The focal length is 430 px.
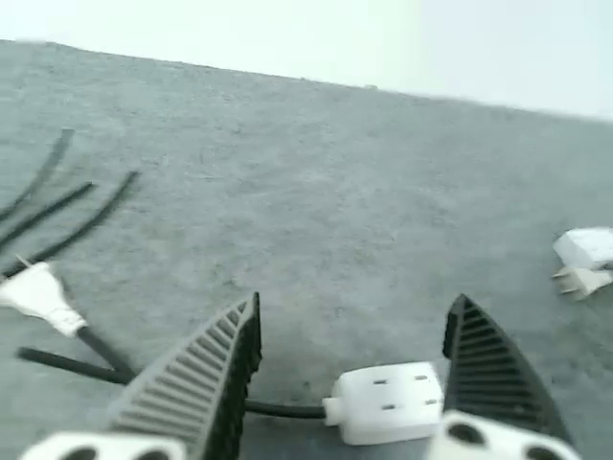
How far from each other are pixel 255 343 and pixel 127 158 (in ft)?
0.74

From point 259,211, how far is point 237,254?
43mm

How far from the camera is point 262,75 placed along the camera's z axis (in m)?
0.43

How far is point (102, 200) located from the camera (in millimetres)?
265

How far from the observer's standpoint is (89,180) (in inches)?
10.81

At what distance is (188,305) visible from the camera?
0.741ft

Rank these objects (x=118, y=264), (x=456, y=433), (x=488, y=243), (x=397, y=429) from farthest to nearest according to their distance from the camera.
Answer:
1. (x=488, y=243)
2. (x=118, y=264)
3. (x=397, y=429)
4. (x=456, y=433)

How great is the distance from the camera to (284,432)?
0.19m

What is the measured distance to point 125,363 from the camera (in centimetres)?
19.3

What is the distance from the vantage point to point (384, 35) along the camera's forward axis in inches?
16.58

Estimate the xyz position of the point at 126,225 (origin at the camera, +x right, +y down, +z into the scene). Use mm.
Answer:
(-104, -3, 255)

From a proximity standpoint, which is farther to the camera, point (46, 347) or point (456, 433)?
point (46, 347)

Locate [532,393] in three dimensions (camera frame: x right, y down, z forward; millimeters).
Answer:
(45, 32, 85)

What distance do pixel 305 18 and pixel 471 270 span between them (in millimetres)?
271

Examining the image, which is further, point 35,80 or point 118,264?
point 35,80

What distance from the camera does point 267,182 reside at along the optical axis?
1.026 ft

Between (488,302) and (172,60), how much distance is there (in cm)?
34.7

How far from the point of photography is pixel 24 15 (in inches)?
14.56

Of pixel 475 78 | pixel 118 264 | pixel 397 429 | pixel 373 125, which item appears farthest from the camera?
pixel 475 78

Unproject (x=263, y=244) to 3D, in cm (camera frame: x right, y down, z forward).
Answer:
(-2.5, 0.9, 26.9)

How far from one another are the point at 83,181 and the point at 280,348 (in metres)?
0.16

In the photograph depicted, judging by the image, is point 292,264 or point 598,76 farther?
point 598,76

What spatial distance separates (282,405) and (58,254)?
141 millimetres
